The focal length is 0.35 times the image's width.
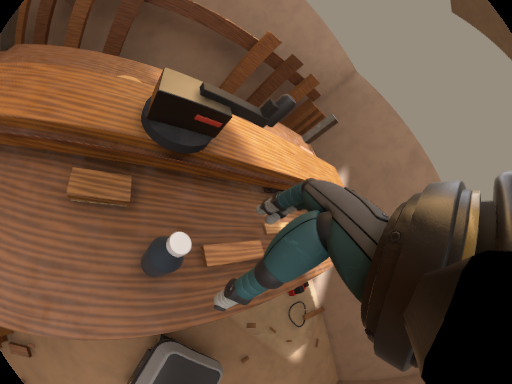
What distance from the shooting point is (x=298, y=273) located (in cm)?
7.8

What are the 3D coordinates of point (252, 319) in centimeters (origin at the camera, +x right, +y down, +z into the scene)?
(-2.8, 100.2, 118.3)

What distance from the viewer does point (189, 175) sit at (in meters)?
0.466

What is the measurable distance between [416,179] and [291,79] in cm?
149.6

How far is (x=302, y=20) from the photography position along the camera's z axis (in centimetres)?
106.3

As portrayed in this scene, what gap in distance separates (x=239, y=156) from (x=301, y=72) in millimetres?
1750

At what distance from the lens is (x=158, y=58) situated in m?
1.101

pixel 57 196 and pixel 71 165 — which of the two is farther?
pixel 71 165

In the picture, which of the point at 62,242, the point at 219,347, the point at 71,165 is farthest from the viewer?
the point at 219,347

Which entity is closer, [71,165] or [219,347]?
[71,165]

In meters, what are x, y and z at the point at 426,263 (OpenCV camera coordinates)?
(0.035, 0.015, 0.024)

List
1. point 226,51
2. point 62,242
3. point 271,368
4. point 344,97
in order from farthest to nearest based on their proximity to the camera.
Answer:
point 344,97 > point 226,51 > point 271,368 > point 62,242

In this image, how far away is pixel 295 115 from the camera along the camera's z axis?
1.833 m

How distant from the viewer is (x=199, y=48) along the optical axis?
3.793 ft

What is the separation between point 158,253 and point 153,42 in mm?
1655

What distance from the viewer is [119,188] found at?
0.944 feet

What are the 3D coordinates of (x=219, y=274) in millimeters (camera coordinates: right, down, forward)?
(-85, 191, 386)

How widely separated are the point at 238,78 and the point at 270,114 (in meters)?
1.124

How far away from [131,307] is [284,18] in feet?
6.363

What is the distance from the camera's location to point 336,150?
6.113 ft

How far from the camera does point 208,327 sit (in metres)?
0.949

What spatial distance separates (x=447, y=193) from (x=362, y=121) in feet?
6.898

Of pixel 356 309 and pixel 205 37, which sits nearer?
pixel 205 37
